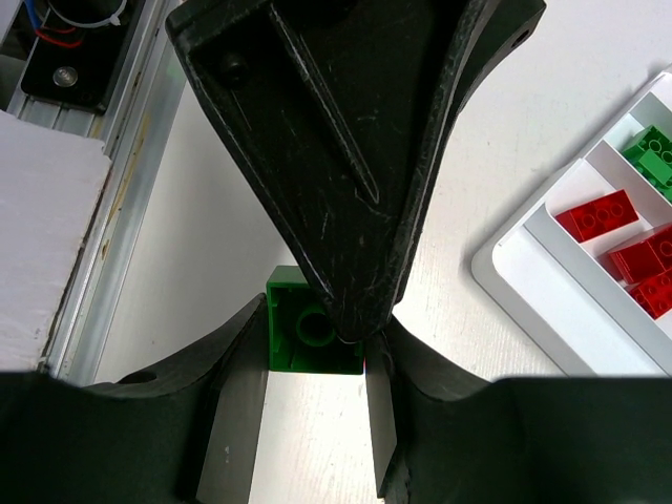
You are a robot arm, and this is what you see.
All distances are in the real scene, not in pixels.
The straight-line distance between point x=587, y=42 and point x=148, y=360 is five hundred forty millimetres.
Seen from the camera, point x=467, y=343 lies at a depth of three hundred sixty millimetres.
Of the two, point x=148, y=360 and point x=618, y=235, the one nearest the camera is point x=148, y=360.
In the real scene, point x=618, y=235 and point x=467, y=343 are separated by one hundred eighty-seven millimetres, point to point.
